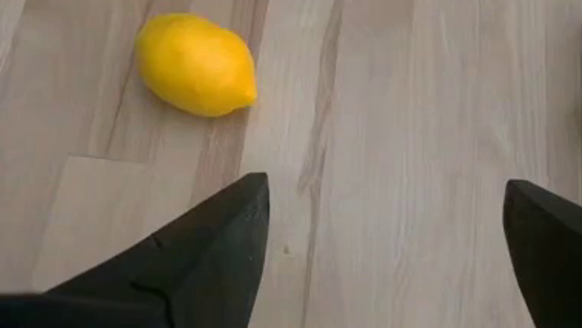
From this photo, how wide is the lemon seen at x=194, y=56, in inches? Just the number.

1.8

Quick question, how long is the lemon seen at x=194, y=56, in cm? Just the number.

6.8

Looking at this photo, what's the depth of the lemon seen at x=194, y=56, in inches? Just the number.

9.9

